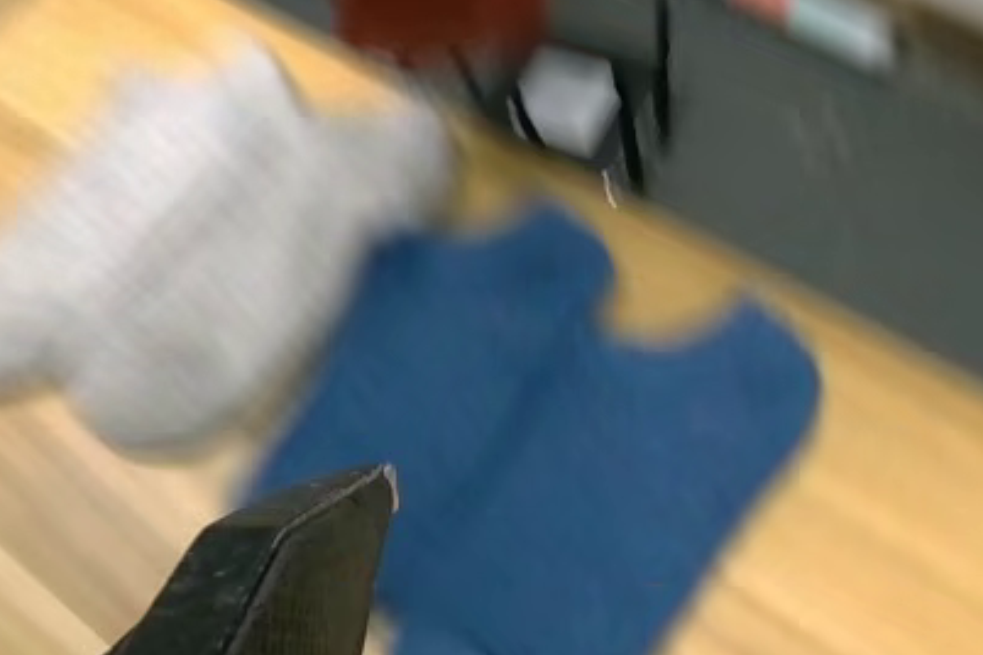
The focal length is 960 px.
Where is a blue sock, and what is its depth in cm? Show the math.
Position in the image: (558, 575)
Edges: (510, 445), (690, 595)
Size in the image = sqrt((690 - 510)^2 + (595 - 445)^2) = 234 px
Actual size: about 7.4 cm
Depth = focal length * actual size / size in the image = 960 * 7.4 / 234 = 30.4 cm
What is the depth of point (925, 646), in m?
0.279
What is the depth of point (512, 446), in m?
0.306
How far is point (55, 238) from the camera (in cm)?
36.9
